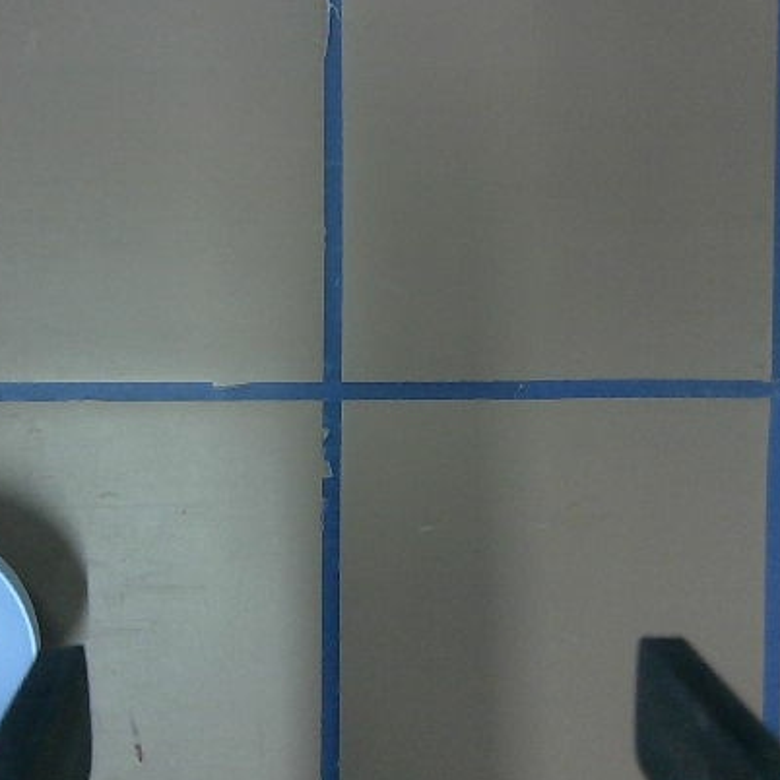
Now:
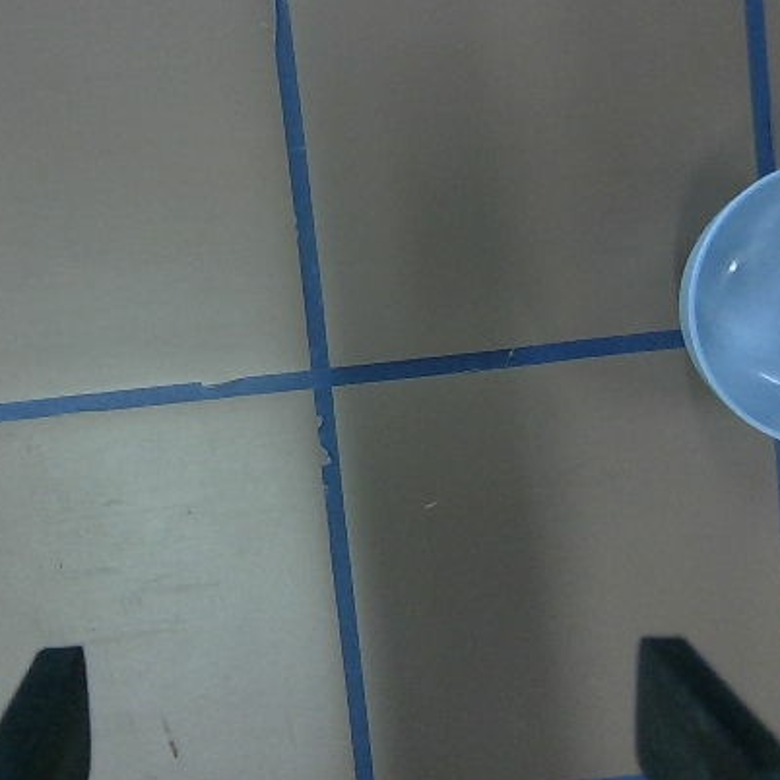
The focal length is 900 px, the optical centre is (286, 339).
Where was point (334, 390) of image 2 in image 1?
[343, 404]
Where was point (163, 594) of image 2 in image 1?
[149, 593]
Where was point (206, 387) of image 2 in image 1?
[217, 388]
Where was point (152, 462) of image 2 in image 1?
[153, 458]
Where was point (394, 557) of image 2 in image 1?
[385, 579]
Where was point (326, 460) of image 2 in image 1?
[328, 473]
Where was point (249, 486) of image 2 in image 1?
[248, 492]
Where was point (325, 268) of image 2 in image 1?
[347, 283]
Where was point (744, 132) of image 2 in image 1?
[764, 198]
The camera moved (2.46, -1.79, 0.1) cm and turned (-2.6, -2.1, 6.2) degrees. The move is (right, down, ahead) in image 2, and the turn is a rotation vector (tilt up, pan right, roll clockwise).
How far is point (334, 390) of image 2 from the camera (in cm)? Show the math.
In image 1: (343, 404)
Lens distortion: small
Without the rotation = (343, 404) rotated by (2.6, 2.1, -6.2) degrees = (380, 355)
Shift in x = 380 - 334 = 46 px
Pixels from centre = 380 - 286 = 94 px
Depth = (focal length · move right - pixels from centre · move ahead) / shift = (900 · 2.46 - 94 · 0.1) / 46 = (2214 - 9.4) / 46 = 2204.6 / 46 = 47.9 cm
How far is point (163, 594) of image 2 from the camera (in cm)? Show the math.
In image 1: (149, 593)
Lens distortion: small
Without the rotation = (149, 593) rotated by (2.6, 2.1, -6.2) degrees = (209, 560)
Shift in x = 209 - 163 = 46 px
Pixels from centre = 209 - 286 = -77 px
Depth = (focal length · move right - pixels from centre · move ahead) / shift = (900 · 2.46 - (-77) · 0.1) / 46 = (2214 - (-7.7)) / 46 = 2221.7 / 46 = 48.3 cm
